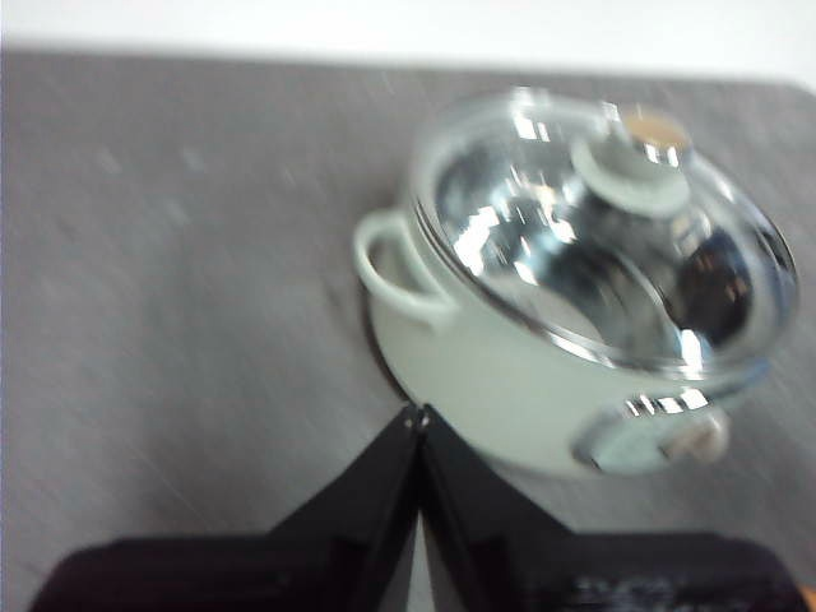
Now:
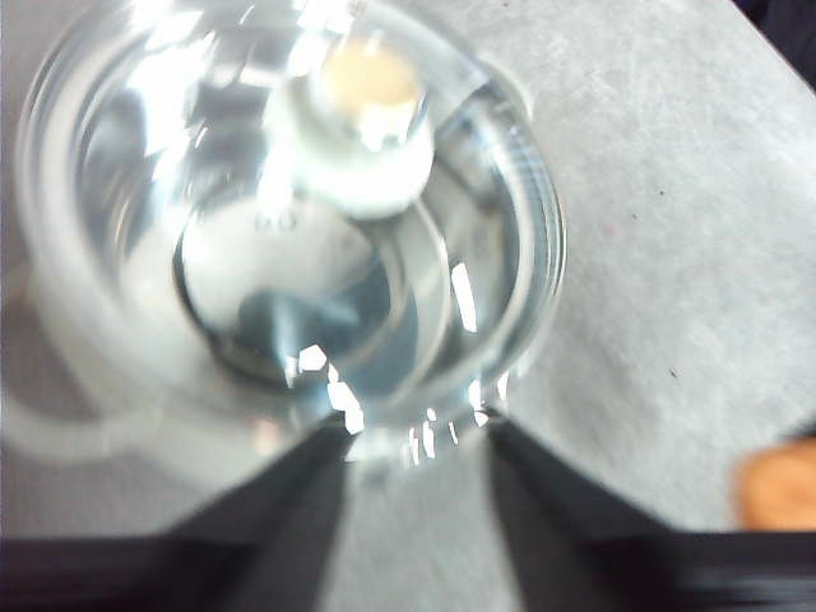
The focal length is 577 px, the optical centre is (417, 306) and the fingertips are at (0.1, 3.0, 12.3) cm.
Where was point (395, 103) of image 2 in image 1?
[670, 140]
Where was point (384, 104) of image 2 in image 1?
[660, 140]
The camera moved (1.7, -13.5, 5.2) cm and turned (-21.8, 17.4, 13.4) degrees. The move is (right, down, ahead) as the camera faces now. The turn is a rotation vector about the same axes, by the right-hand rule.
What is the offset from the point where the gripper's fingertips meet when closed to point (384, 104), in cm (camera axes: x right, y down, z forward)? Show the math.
Match in image 1: (660, 140)
Lens distortion: small
With the camera's turn undone = (660, 140) rotated by (21.8, -17.4, -13.4) degrees = (424, -159)
Parallax in y = -159 − 104 = -263 px
Pixels from centre = -159 − 306 = -465 px
Depth = (focal length × move down − pixels from centre × move ahead) ÷ parallax = (577 × (-13.5) − (-465) × 5.2) ÷ (-263) = (-7789.5 − (-2418)) ÷ (-263) = -5371.5 ÷ (-263) = 20.4 cm
Right of the camera = (x − centre x) × depth ÷ focal length = (384 − 417) × 20.4 ÷ 577 = -1.2 cm
Down from the camera = (y − centre y) × depth ÷ focal length = (104 − 306) × 20.4 ÷ 577 = -7.1 cm
From the fingertips = (right, down, depth) − fingertips = (-1.2, -7.1, 20.4) − (0.1, 3.0, 12.3) = (-1.3, -10.1, 8.1) cm
If I closed now, would that point be between the fingertips? no
